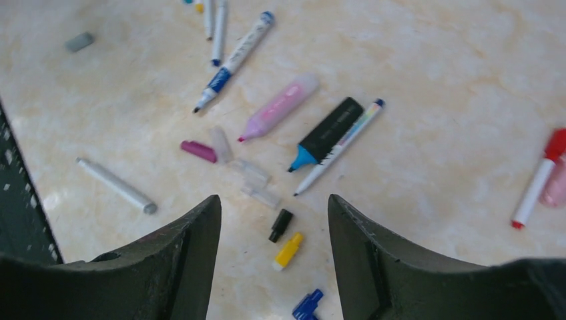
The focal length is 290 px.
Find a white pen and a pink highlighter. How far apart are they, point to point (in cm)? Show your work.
White pen: pixel (374, 109), depth ≈ 29.4 cm
Pink highlighter: pixel (298, 91), depth ≈ 30.0 cm
Offset in the image plane ≈ 8.0 cm
Depth offset = 30.0 - 29.4 = 0.6 cm
Distance = sqrt(offset in the image plane^2 + depth offset^2) = sqrt(8.0^2 + 0.6^2) = 8.0 cm
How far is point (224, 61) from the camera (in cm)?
32.9
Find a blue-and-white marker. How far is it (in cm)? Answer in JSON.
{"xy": [260, 28], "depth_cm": 31.7}
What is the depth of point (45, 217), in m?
0.32
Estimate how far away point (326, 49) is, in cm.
31.9
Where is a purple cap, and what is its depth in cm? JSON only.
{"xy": [195, 148], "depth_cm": 30.7}
